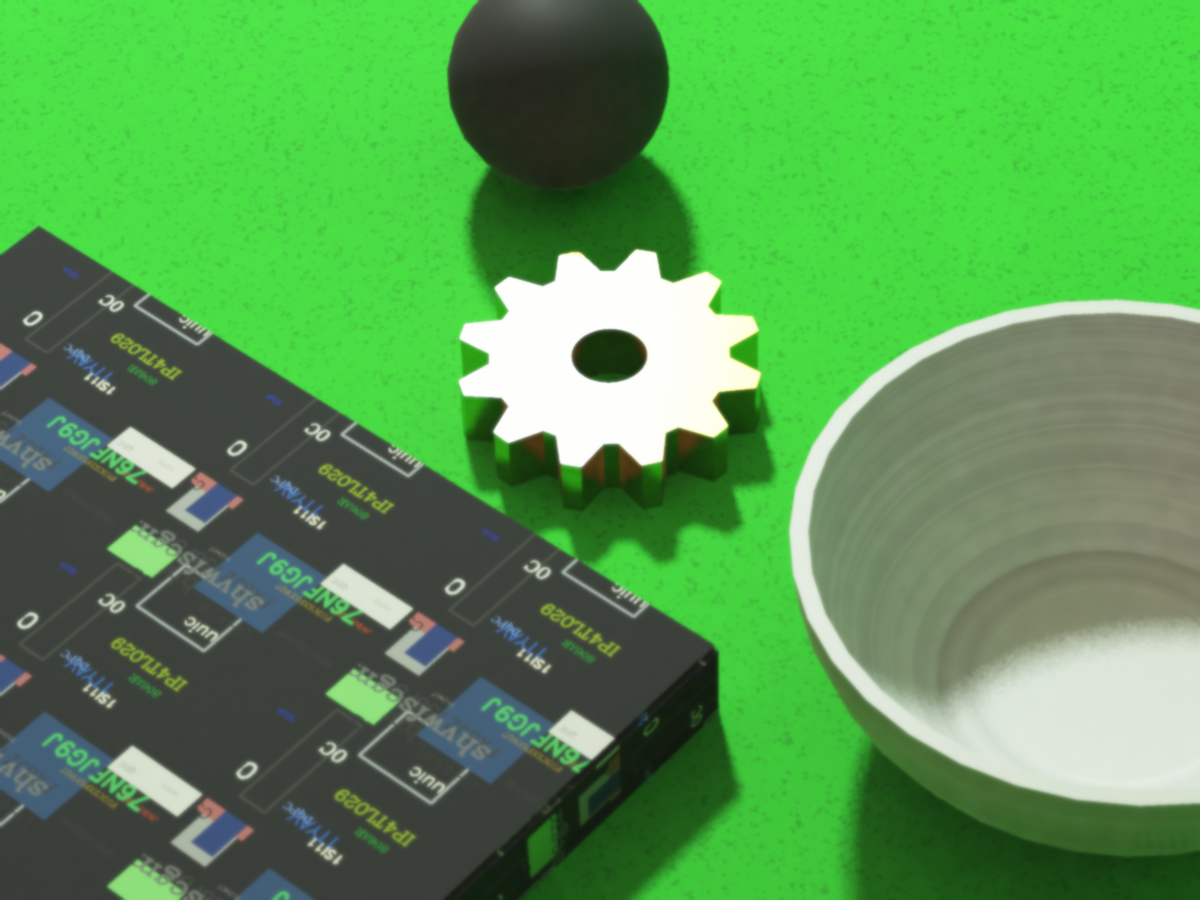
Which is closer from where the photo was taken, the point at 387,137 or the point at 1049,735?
the point at 1049,735

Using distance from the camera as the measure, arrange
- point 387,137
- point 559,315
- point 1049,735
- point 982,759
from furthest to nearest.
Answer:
point 387,137 > point 559,315 > point 1049,735 > point 982,759

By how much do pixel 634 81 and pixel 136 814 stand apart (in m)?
0.182

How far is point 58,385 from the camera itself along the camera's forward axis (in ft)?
2.409

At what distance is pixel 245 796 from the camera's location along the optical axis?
2.194ft

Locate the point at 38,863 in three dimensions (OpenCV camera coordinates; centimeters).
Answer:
(-9.1, 6.7, 66.0)

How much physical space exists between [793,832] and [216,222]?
185mm

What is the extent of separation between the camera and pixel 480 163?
79.7cm

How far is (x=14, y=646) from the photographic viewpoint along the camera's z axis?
69.2 centimetres

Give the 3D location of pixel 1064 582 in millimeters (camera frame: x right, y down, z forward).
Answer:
(82, 23, 713)

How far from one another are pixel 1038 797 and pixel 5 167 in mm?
270

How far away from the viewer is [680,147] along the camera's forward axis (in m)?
0.798

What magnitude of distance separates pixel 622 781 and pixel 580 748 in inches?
0.52

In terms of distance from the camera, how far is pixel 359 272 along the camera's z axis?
77.7 centimetres

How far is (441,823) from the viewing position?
66.4cm

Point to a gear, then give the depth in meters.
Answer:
(616, 422), 0.731 meters

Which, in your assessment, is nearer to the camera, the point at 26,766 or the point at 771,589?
the point at 26,766

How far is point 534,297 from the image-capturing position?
2.473 feet
